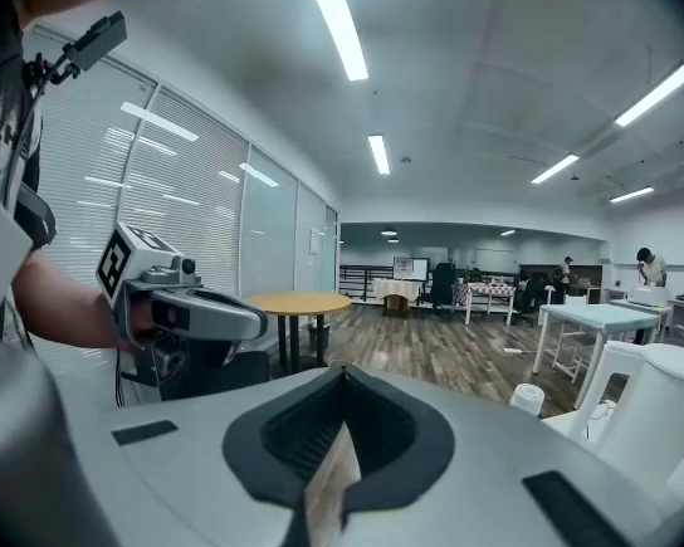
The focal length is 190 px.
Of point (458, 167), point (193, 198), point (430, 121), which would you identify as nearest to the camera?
point (193, 198)

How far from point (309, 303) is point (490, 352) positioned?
241.8cm

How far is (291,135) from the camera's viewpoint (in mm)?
2545

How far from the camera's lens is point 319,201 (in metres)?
3.682

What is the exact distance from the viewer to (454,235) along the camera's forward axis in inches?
191.83

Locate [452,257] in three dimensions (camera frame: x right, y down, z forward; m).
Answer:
(3.148, -0.468, 4.984)

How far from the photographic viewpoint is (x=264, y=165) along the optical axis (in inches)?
80.73

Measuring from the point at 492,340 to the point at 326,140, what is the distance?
462.3 cm

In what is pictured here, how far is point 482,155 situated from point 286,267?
444.8 centimetres

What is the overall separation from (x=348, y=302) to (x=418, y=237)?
425.3 cm

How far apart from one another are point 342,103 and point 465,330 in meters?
4.302

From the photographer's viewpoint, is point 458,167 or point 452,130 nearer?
point 452,130

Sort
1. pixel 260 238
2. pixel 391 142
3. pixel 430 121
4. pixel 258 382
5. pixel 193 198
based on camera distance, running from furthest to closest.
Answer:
1. pixel 391 142
2. pixel 430 121
3. pixel 260 238
4. pixel 193 198
5. pixel 258 382

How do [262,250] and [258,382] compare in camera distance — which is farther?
[262,250]

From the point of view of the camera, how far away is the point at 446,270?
3.726m

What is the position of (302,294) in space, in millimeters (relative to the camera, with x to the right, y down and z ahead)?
(-451, 244, 2132)

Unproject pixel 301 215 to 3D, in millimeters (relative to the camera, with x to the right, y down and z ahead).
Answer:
(-671, -948, 3010)

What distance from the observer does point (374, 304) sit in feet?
16.002

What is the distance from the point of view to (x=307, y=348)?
2.382m

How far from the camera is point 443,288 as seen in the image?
3802 millimetres

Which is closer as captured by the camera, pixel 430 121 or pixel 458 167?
pixel 430 121

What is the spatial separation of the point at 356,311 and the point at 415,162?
3.681 m

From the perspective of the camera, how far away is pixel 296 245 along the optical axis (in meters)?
2.941
